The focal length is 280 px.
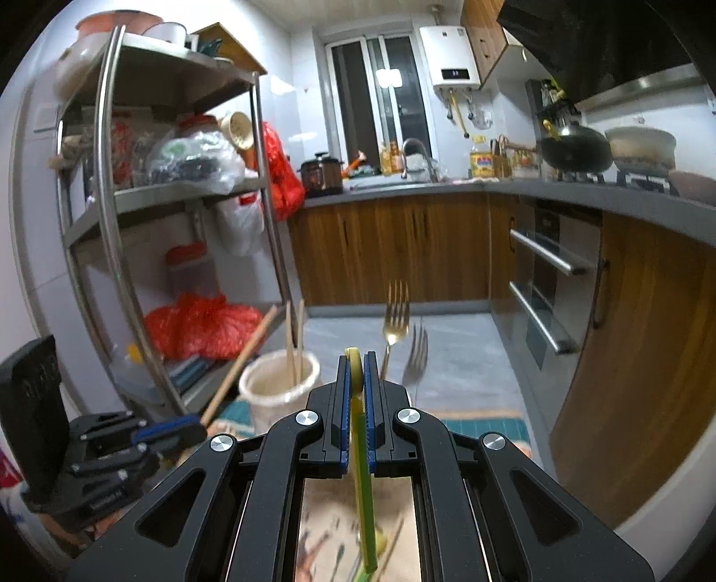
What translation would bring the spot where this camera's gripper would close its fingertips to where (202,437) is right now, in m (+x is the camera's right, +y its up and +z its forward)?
(-0.108, -0.060, 0.019)

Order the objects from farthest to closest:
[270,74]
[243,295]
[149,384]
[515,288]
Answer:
[270,74] > [243,295] > [515,288] > [149,384]

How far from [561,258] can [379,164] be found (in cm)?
178.3

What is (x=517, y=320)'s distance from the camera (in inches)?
40.02

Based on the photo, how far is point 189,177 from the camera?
18.30 inches

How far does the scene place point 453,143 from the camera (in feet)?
5.608

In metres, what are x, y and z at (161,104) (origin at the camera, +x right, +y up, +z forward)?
(-0.713, 0.694, 0.614)

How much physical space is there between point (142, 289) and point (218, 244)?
423mm

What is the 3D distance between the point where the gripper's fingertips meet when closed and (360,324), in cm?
158.1

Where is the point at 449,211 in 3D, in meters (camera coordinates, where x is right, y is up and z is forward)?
(0.503, 0.466, 1.415)

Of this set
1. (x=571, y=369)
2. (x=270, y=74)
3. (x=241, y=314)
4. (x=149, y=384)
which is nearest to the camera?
(x=149, y=384)

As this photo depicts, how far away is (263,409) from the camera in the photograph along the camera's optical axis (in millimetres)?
223

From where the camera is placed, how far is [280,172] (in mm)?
1325

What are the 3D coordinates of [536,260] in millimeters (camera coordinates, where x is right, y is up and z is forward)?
(588, 118, 772)

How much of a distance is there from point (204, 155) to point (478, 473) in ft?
2.166

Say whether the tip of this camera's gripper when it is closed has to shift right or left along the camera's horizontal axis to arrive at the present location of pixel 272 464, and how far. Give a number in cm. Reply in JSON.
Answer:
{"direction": "left", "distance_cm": 2.3}

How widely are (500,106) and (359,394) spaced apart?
2069mm

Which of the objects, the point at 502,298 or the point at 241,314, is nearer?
the point at 241,314

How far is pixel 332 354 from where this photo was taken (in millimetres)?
1442

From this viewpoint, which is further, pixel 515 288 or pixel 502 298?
pixel 502 298

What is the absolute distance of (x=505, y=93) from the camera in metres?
1.267

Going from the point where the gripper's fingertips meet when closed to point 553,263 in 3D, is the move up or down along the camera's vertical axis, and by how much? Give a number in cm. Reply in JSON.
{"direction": "up", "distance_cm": 11.9}

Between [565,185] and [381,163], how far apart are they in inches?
66.74

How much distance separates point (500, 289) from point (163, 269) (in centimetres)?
148.1

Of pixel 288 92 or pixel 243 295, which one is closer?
pixel 243 295

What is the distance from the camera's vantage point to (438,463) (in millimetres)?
59

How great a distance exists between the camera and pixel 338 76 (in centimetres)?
177.2
